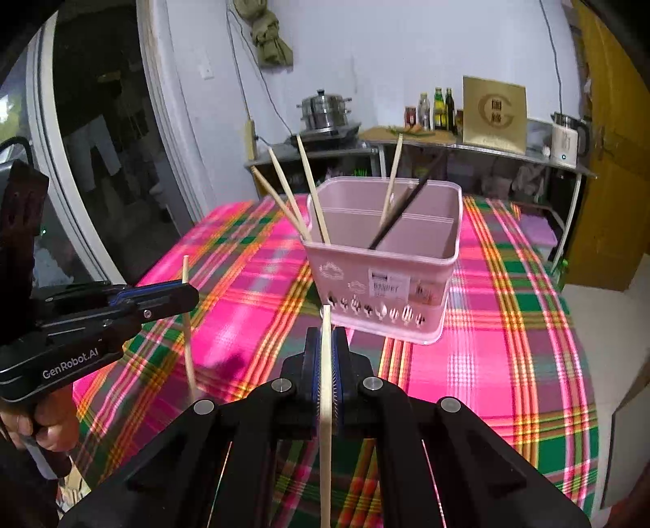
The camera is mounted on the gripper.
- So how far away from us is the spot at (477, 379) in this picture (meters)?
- 0.195 meters
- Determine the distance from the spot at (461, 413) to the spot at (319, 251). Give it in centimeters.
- 18.8 centimeters
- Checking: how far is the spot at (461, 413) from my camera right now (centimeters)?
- 6.1 centimeters
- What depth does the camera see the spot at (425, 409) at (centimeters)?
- 6.8 centimeters
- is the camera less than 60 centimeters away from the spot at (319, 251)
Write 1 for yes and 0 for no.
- 1
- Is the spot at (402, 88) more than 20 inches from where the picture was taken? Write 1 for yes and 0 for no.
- 1
